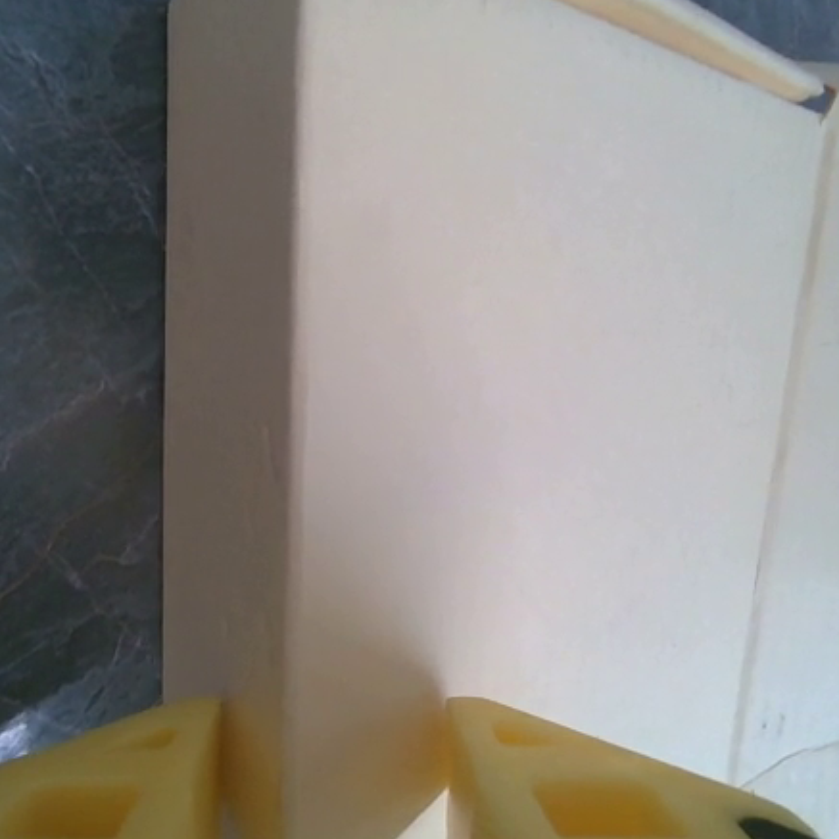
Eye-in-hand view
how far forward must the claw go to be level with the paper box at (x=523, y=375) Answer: That'd be 0.027 m.
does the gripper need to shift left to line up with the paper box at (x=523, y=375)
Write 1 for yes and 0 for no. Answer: 0
